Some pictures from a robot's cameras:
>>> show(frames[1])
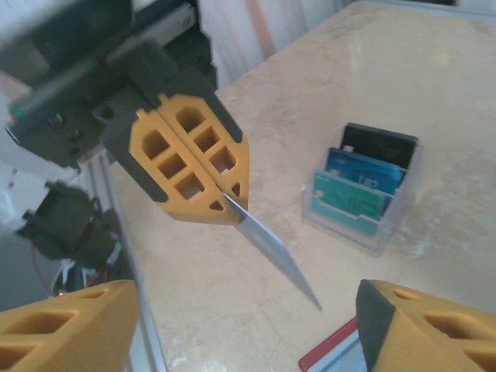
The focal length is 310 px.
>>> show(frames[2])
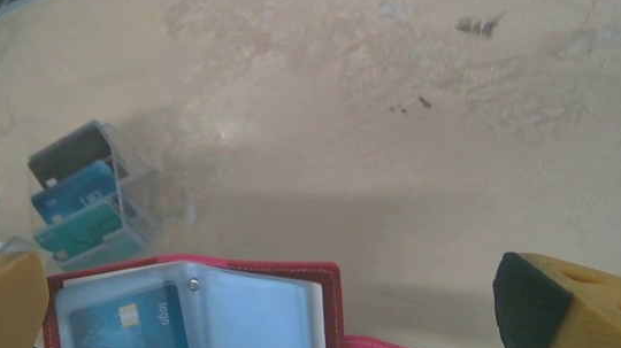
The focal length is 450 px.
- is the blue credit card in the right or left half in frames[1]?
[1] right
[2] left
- 1
